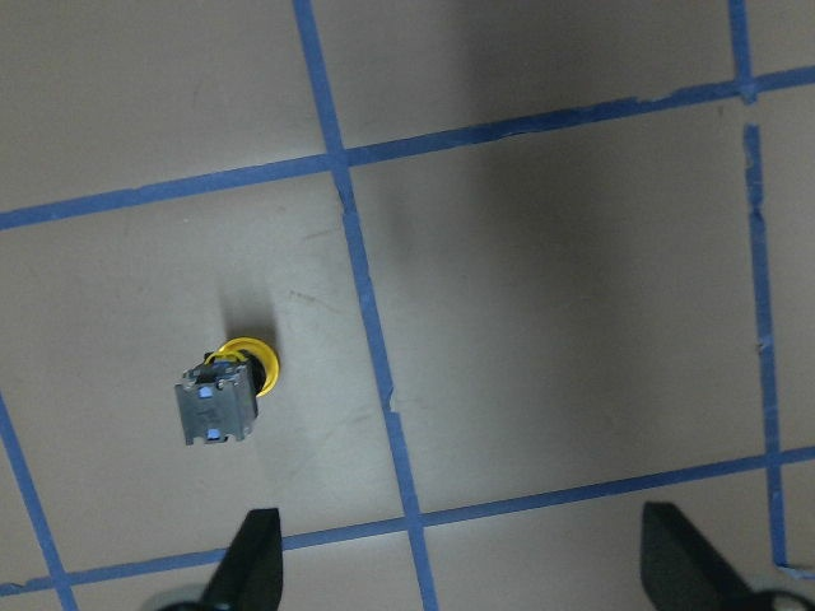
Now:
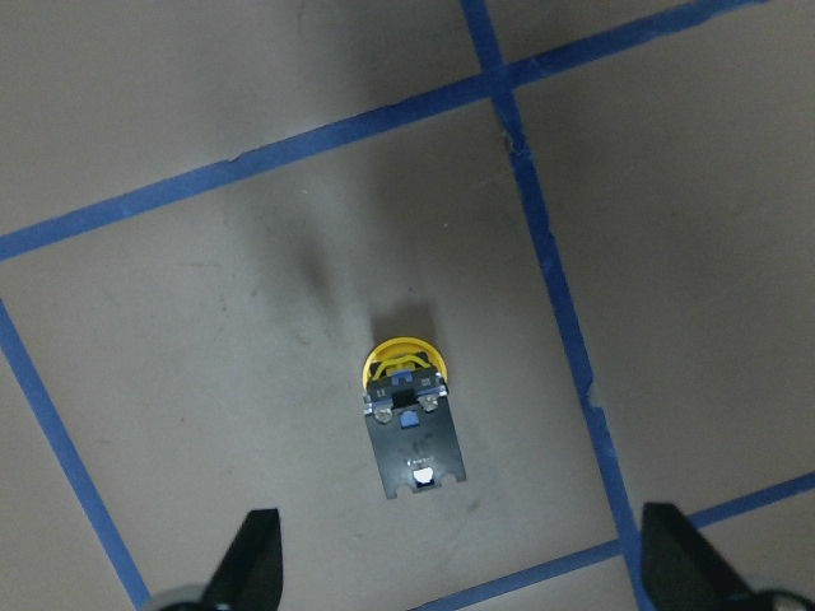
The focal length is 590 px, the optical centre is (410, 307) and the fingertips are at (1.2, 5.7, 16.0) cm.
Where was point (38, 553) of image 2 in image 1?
out of view
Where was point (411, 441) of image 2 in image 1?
[206, 408]
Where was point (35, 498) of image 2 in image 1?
out of view
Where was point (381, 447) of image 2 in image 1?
[184, 408]
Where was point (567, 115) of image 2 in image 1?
[387, 192]
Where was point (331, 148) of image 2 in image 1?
[209, 191]
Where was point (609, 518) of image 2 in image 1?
[397, 499]
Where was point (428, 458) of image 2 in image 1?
[216, 422]
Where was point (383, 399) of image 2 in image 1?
[195, 376]
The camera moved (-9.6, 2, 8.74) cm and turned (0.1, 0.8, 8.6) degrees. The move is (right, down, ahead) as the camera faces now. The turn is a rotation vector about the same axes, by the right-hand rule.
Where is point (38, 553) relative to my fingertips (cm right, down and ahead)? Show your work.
Same point in image 1: out of view, so can't triangulate
Estimated depth ≈ 28.2 cm
Right of the camera = (x − centre x) × depth ÷ focal length = (38 − 410) × 28.2 ÷ 590 = -17.8 cm
Down from the camera = (y − centre y) × depth ÷ focal length = (553 − 307) × 28.2 ÷ 590 = 11.8 cm
Offset = (right, down, depth) − fingertips = (-17.8, 11.8, 28.2) − (1.2, 5.7, 16.0) = (-19.0, 6.1, 12.2) cm
Is that point where the fingertips would close? no
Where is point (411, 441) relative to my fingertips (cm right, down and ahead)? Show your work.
Same point in image 1: (206, 408)
Lens distortion: small
With the camera's turn undone = (206, 408) rotated by (-0.1, -0.8, -8.6) degrees = (214, 440)
Disparity in x = 214 − 411 = -197 px
Pixels from centre = 214 − 410 = -196 px
Depth = (focal length × move right − pixels from centre × move ahead) ÷ disparity = (590 × (-9.6) − (-196) × 8.74) ÷ (-197) = (-5664 − (-1713.04)) ÷ (-197) = -3950.96 ÷ (-197) = 20.1 cm
Right of the camera = (x − centre x) × depth ÷ focal length = (411 − 410) × 20.1 ÷ 590 = 0.0 cm
Down from the camera = (y − centre y) × depth ÷ focal length = (441 − 307) × 20.1 ÷ 590 = 4.6 cm
Offset = (right, down, depth) − fingertips = (0.0, 4.6, 20.1) − (1.2, 5.7, 16.0) = (-1.2, -1.1, 4.1) cm
Is that point where the fingertips would close? no
